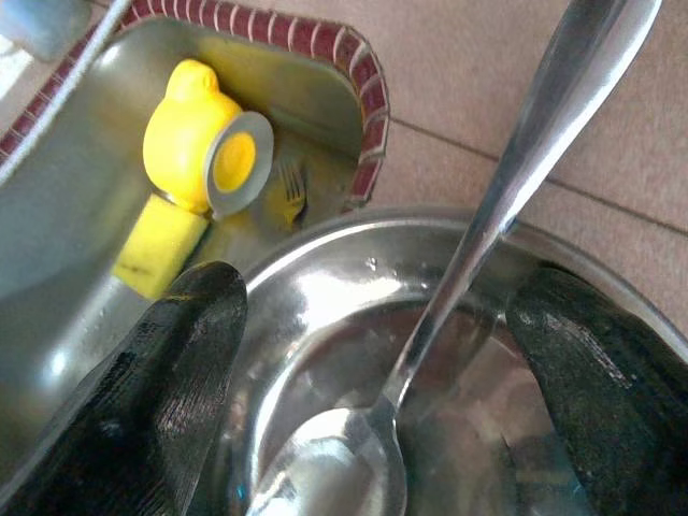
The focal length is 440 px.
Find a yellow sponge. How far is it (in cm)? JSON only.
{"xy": [166, 233], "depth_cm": 40.3}
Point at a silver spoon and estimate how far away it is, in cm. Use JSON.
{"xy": [340, 464], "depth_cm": 12.9}
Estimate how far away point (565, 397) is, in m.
0.080
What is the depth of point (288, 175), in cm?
39.1
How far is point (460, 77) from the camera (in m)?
0.167
